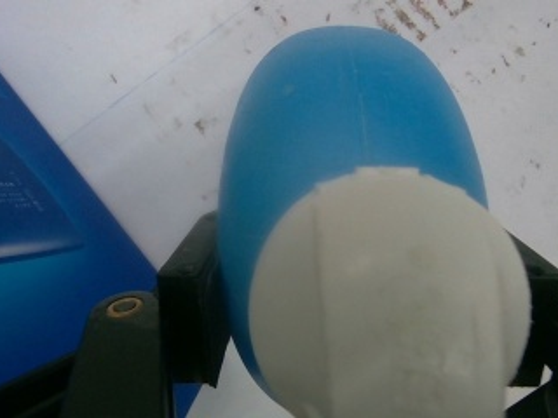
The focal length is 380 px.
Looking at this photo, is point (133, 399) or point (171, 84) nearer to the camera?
point (133, 399)

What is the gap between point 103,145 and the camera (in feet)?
0.77

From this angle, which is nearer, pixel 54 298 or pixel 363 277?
pixel 363 277

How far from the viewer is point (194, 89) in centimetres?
22.9

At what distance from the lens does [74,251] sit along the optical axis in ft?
0.59

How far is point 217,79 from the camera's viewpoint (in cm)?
22.8

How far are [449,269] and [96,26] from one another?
0.25 meters

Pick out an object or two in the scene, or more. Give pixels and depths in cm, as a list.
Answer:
- white cap (389, 288): 5.2 cm

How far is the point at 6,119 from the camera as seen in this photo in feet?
0.67

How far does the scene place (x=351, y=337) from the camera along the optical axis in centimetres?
5.2

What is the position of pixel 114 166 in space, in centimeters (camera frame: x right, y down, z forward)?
(-9.9, -2.6, 23.6)

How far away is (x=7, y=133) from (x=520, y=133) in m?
0.28

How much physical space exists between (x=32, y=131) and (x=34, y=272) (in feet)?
0.34

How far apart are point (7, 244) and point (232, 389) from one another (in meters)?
0.16

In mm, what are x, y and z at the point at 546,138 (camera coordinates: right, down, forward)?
(163, -43, 218)

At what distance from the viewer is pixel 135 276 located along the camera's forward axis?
21.4 cm

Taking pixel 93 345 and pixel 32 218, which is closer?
pixel 93 345

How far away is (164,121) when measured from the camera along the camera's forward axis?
23.1cm
